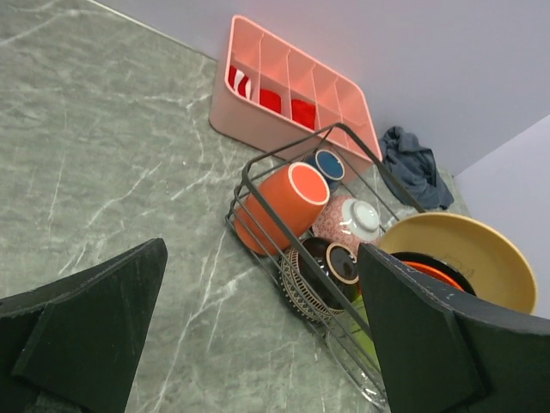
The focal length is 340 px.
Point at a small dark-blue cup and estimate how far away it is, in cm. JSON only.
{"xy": [325, 161], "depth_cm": 45.8}
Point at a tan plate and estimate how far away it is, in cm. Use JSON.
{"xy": [493, 266], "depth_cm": 42.0}
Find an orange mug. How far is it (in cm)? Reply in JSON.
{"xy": [296, 193], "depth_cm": 35.4}
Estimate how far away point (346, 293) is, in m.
0.384
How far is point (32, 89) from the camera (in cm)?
39.9
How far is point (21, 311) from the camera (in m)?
0.069
